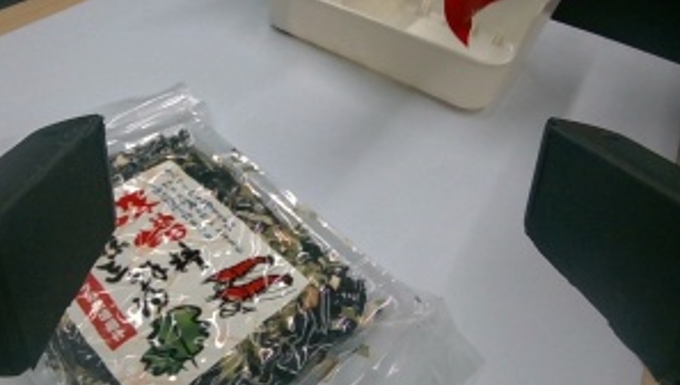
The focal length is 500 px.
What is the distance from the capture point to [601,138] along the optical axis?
8.8 centimetres

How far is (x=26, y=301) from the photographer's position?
65 mm

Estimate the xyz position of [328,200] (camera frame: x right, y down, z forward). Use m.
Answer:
(-0.008, 0.005, 0.317)

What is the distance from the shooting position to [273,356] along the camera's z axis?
0.229 metres

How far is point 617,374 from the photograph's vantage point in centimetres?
27.0

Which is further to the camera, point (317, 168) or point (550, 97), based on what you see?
point (550, 97)

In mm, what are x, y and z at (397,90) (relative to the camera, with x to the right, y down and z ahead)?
(46, -84, 413)

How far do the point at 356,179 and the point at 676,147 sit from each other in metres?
0.268

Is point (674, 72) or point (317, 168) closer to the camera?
point (317, 168)

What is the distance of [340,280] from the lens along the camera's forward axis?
265 mm

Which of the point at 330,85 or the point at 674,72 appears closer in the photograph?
the point at 330,85

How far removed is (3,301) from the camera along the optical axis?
0.200 feet

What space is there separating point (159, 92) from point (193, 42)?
0.087 m

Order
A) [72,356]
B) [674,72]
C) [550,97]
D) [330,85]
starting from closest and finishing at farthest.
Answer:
[72,356], [330,85], [550,97], [674,72]

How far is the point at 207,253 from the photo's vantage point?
0.257m

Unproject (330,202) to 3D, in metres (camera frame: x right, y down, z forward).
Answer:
(-0.007, 0.006, 0.316)

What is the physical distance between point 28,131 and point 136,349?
19.3 cm

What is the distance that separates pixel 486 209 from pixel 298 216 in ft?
0.415

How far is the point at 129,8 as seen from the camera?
44.4 cm

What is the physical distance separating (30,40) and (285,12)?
0.218 meters

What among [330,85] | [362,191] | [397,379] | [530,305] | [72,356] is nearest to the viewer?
[72,356]

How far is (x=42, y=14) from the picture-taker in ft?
1.372

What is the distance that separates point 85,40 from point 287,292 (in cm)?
30.0
